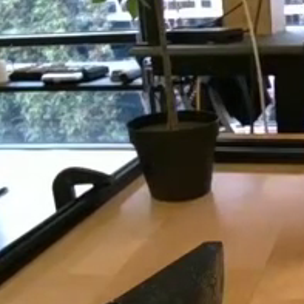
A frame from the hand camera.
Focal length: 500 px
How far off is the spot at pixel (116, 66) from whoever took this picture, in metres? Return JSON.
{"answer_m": 2.272}
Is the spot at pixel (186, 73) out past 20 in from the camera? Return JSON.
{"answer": true}
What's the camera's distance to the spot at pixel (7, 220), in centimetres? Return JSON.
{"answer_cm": 263.1}
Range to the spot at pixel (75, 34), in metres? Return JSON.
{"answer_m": 3.308}
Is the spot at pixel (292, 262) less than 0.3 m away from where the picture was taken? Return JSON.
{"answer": false}
